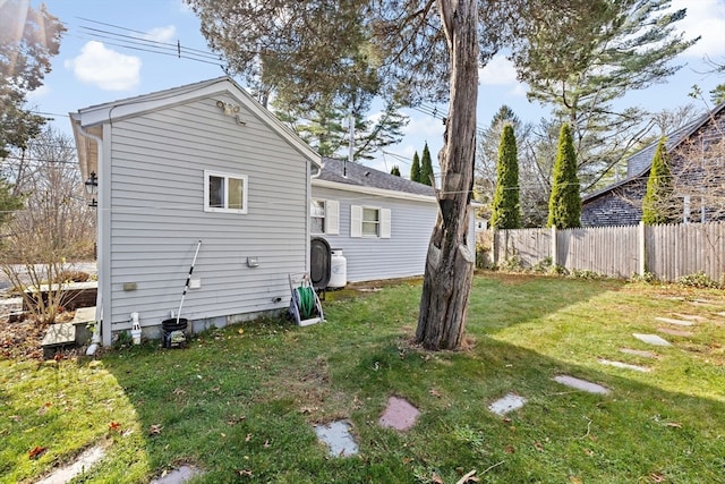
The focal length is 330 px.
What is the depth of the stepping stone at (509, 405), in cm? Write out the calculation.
Edges: (491, 412), (523, 396)
True size ≈ 31.1 cm
Size in pixels = √((523 − 491)² + (412 − 396)²) = 36 px
Distance = focal length × true size ÷ size in pixels = 330 × 31.1 ÷ 36 = 285.1 cm
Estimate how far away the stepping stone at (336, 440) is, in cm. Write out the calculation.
Edges: (315, 426), (358, 451)
True size ≈ 37.4 cm
Size in pixels = √((358 − 315)² + (451 − 426)²) = 50 px
Distance = focal length × true size ÷ size in pixels = 330 × 37.4 ÷ 50 = 246.8 cm
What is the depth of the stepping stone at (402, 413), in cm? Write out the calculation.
Edges: (384, 409), (415, 422)
True size ≈ 28.7 cm
Size in pixels = √((415 − 384)² + (422 − 409)²) = 34 px
Distance = focal length × true size ÷ size in pixels = 330 × 28.7 ÷ 34 = 278.6 cm
